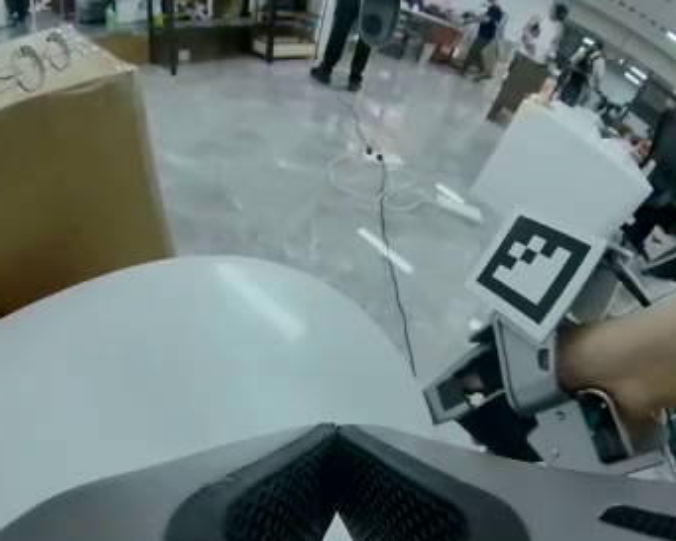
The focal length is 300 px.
Find how much deeper the point at [314, 48] is than the point at [312, 125] in this image. Measure in m.
=> 1.1m
Estimate the distance that separates the point at [312, 125] and the point at [474, 224]. Measure in m.
=> 1.1m
Estimate the camera's range to the point at [369, 80]. Measure in m.
=> 2.6m
